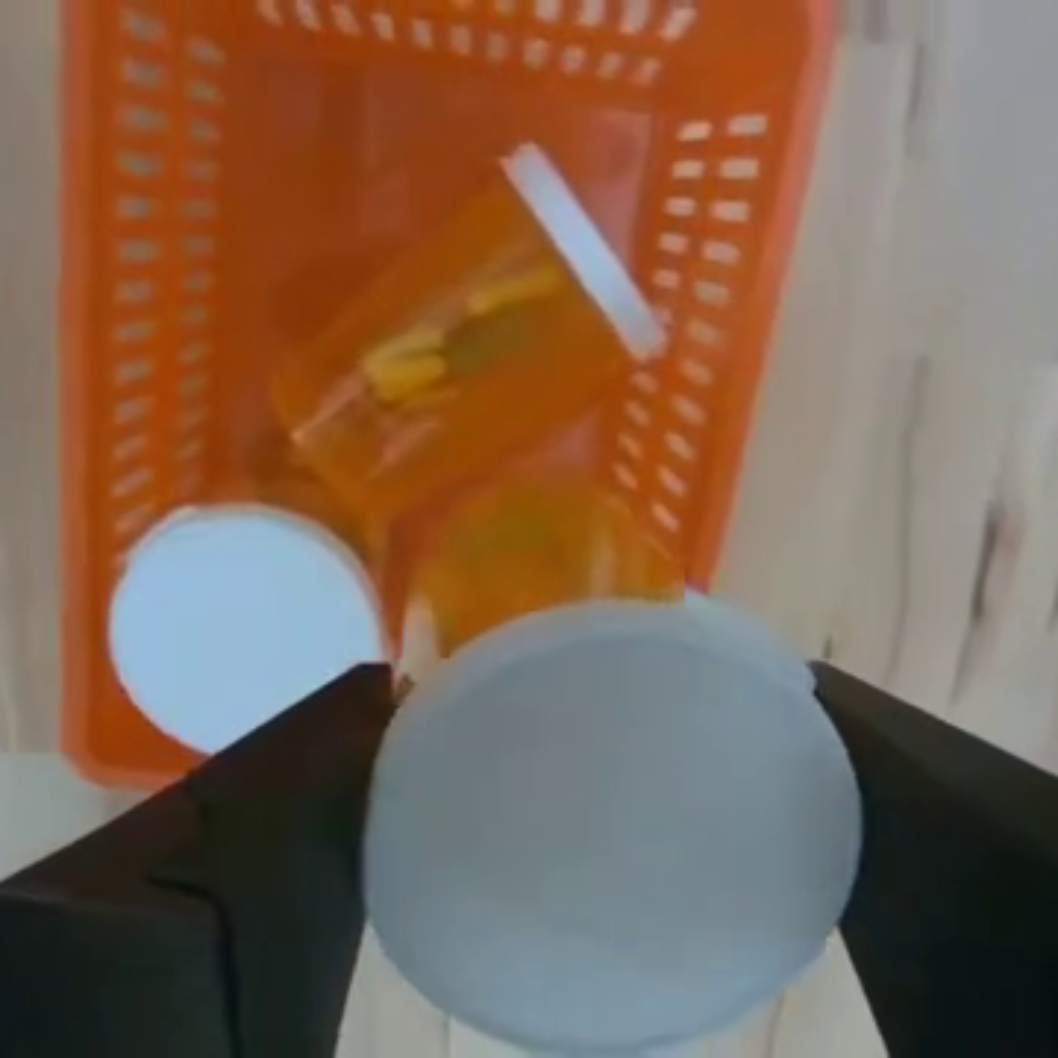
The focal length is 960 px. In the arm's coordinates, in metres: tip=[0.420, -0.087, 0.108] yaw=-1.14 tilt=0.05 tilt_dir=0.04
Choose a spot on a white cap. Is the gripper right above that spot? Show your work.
White cap: pixel (618, 809)
Where the gripper would land: (587, 696)
Error right in the image ≈ -0.001 m
Error up in the image ≈ 0.004 m
Image right, in the arm's axes = (cos(yaw), sin(yaw)) = (cos(-1.14), sin(-1.14)) = (0.418, -0.909)
Image up, in the arm's axes = (-sin(yaw), cos(yaw)) = (0.909, 0.418)
Move = error right × image right + error up × image up = -0.001 × (0.418, -0.909) + 0.004 × (0.909, 0.418) = (0.003, 0.003) m
Goal = tip + move = (0.420, -0.087) + (0.003, 0.003) = (0.423, -0.084) m
Length of the move = √(0.003² + 0.003²) = 0.004 m
Lined up (within 0.02 m)? 0.004 < 0.02, so yes
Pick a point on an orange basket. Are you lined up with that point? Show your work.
Orange basket: pixel (292, 127)
Where the gripper would land: (587, 696)
Error right in the image ≈ -0.050 m
Error up in the image ≈ 0.070 m
Image right, in the arm's axes = (cos(yaw), sin(yaw)) = (cos(-1.14), sin(-1.14)) = (0.418, -0.909)
Image up, in the arm's axes = (-sin(yaw), cos(yaw)) = (0.909, 0.418)
Move = error right × image right + error up × image up = -0.050 × (0.418, -0.909) + 0.070 × (0.909, 0.418) = (0.043, 0.075) m
Goal = tip + move = (0.420, -0.087) + (0.043, 0.075) = (0.463, -0.012) m
Length of the move = √(0.043² + 0.075²) = 0.086 m
Lined up (within 0.02 m)? 0.086 ≥ 0.02, so no
